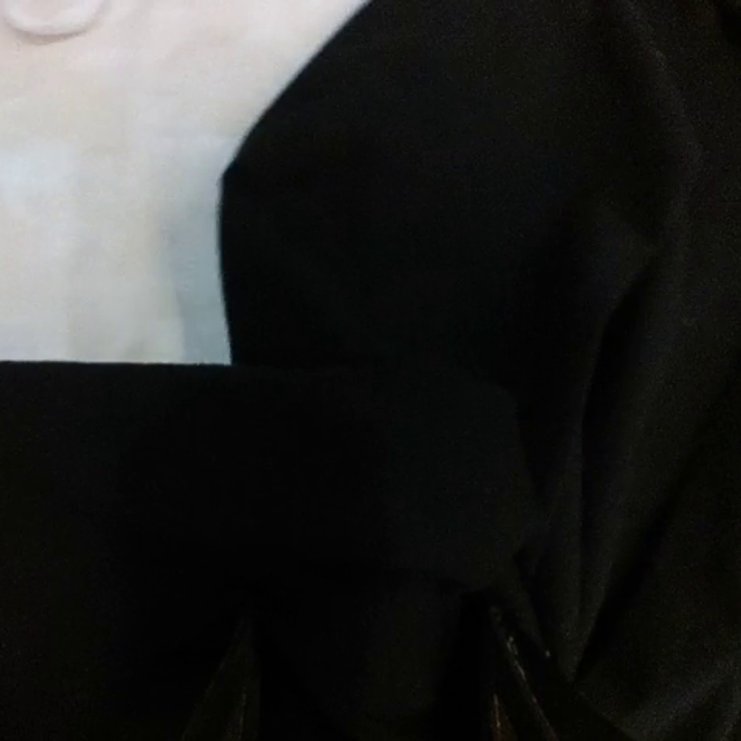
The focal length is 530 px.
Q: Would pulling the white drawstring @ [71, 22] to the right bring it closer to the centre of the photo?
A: yes
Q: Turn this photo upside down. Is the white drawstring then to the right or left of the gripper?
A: right
